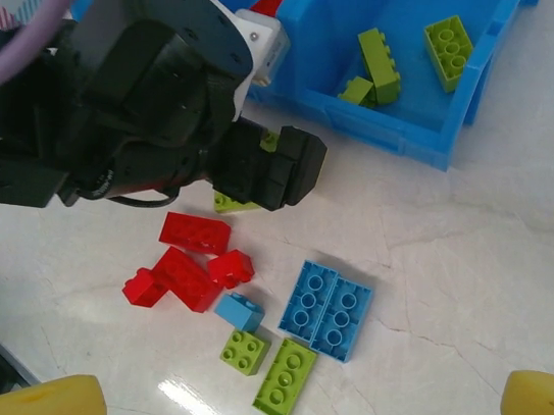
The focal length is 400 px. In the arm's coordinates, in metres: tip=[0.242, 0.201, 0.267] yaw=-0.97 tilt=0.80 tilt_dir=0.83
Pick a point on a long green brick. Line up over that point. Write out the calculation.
Long green brick: at (380, 65)
Where the gripper would land: (371, 377)
Offset right in the picture ≈ 0.029 m
Offset up in the picture ≈ 0.272 m
Picture right, in the arm's axes = (cos(yaw), sin(yaw)) = (cos(-0.97), sin(-0.97)) = (0.565, -0.825)
Picture up, in the arm's axes = (-sin(yaw), cos(yaw)) = (0.825, 0.565)
Move = offset right · picture right + offset up · picture up = 0.029 · (0.565, -0.825) + 0.272 · (0.825, 0.565) = (0.241, 0.130) m
New position = tip + move = (0.242, 0.201) + (0.241, 0.130) = (0.483, 0.331) m
Length of the move = √(0.241² + 0.130²) = 0.274 m
Lined up to begin with (within 0.02 m)? 0.274 ≥ 0.02, so no
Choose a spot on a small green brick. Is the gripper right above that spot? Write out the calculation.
Small green brick: at (285, 379)
Where the gripper would land: (371, 377)
Offset right in the picture ≈ -0.072 m
Offset up in the picture ≈ 0.000 m
Picture right, in the arm's axes = (cos(yaw), sin(yaw)) = (cos(-0.97), sin(-0.97)) = (0.565, -0.825)
Picture up, in the arm's axes = (-sin(yaw), cos(yaw)) = (0.825, 0.565)
Move = offset right · picture right + offset up · picture up = -0.072 · (0.565, -0.825) + 0.000 · (0.825, 0.565) = (-0.041, 0.059) m
New position = tip + move = (0.242, 0.201) + (-0.041, 0.059) = (0.201, 0.260) m
Length of the move = √((-0.041)² + 0.059²) = 0.072 m
Lined up (within 0.02 m)? 0.072 ≥ 0.02, so no
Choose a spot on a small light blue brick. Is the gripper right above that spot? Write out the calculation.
Small light blue brick: at (235, 308)
Where the gripper would land: (371, 377)
Offset right in the picture ≈ -0.109 m
Offset up in the picture ≈ 0.058 m
Picture right, in the arm's axes = (cos(yaw), sin(yaw)) = (cos(-0.97), sin(-0.97)) = (0.565, -0.825)
Picture up, in the arm's axes = (-sin(yaw), cos(yaw)) = (0.825, 0.565)
Move = offset right · picture right + offset up · picture up = -0.109 · (0.565, -0.825) + 0.058 · (0.825, 0.565) = (-0.014, 0.123) m
New position = tip + move = (0.242, 0.201) + (-0.014, 0.123) = (0.228, 0.324) m
Length of the move = √((-0.014)² + 0.123²) = 0.124 m
Lined up (within 0.02 m)? 0.124 ≥ 0.02, so no
